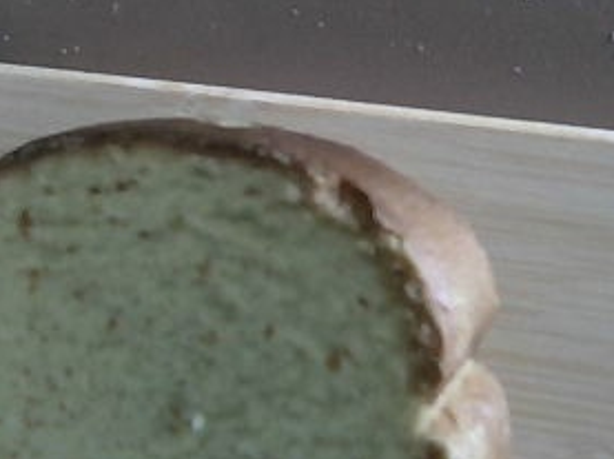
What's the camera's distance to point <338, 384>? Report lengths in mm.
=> 132
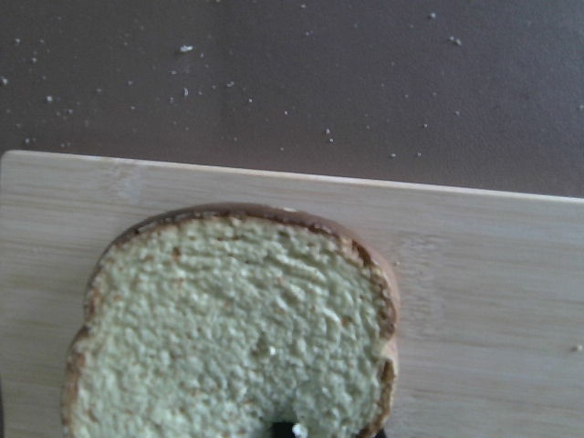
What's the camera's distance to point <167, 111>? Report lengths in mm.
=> 171
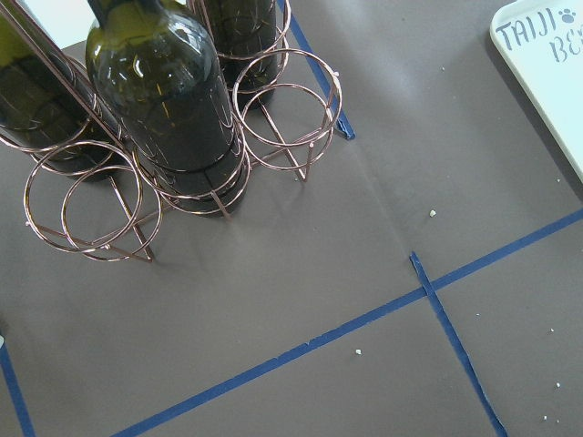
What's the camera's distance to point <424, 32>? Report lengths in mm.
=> 489
